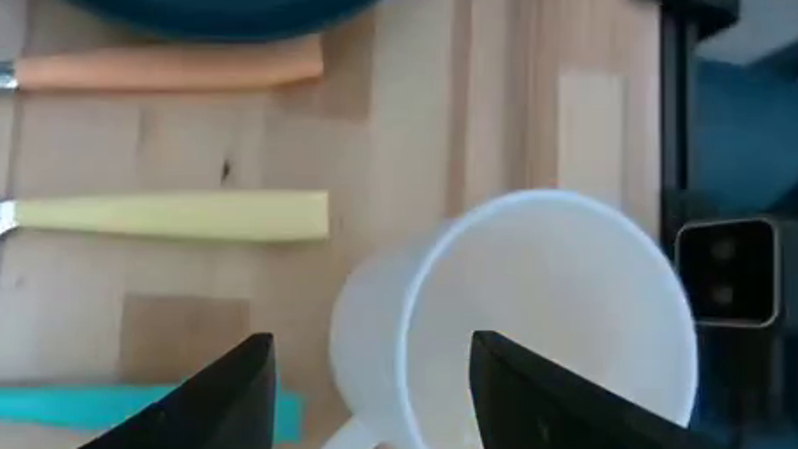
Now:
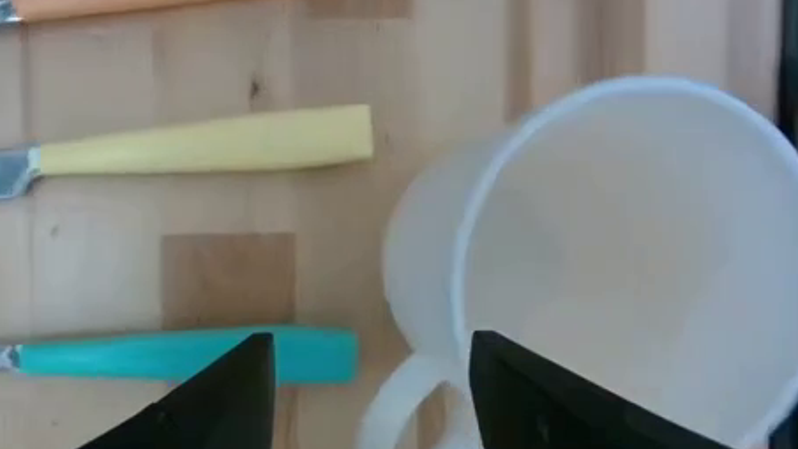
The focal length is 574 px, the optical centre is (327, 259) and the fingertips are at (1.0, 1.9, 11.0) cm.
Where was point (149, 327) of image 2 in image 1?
[101, 380]
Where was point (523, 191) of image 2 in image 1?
[455, 280]
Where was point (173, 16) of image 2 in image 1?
[160, 101]
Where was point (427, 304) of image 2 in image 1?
[371, 367]
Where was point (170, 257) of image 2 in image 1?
[130, 314]
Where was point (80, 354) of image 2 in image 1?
[31, 401]
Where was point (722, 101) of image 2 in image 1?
[612, 215]
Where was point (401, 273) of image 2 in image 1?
[348, 340]
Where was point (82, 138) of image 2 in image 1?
[62, 197]
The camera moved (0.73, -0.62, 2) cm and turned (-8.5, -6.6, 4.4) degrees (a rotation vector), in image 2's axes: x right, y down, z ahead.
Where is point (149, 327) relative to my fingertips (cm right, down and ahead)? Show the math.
Match in image 1: (101, 380)
Lens distortion: small
Corrected for the turn = (101, 380) rotated by (8.5, 6.6, -4.4) degrees = (184, 304)
Disparity in x = 184 - 149 = 35 px
Pixels from centre = 184 - 327 = -143 px
Depth = (focal length * move right - pixels from centre * move ahead) / disparity = (574 * 0.73 - (-143) * 2) / 35 = (419.02 - (-286)) / 35 = 705.02 / 35 = 20.1 cm
Right of the camera = (x - centre x) * depth / focal length = (149 - 327) * 20.1 / 574 = -6.2 cm
Down from the camera = (y - centre y) * depth / focal length = (327 - 259) * 20.1 / 574 = 2.4 cm
From the fingertips = (right, down, depth) - fingertips = (-6.2, 2.4, 20.1) - (1.0, 1.9, 11.0) = (-7.2, 0.5, 9.1) cm
Between the fingers? no
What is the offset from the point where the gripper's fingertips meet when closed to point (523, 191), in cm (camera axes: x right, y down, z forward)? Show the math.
Match in image 1: (455, 280)
Lens distortion: small
Corrected for the turn = (455, 280) rotated by (8.5, 6.6, -4.4) degrees = (526, 181)
Disparity in y = 181 - 191 = -10 px
Pixels from centre = 181 - 259 = -78 px
Depth = (focal length * move down - pixels from centre * move ahead) / disparity = (574 * (-0.62) - (-78) * 2) / (-10) = (-355.88 - (-156)) / (-10) = -199.88 / (-10) = 20.0 cm
Right of the camera = (x - centre x) * depth / focal length = (523 - 327) * 20.0 / 574 = 6.8 cm
Down from the camera = (y - centre y) * depth / focal length = (191 - 259) * 20.0 / 574 = -2.4 cm
From the fingertips = (right, down, depth) - fingertips = (6.8, -2.4, 20.0) - (1.0, 1.9, 11.0) = (5.8, -4.3, 9.0) cm
Between the fingers? no
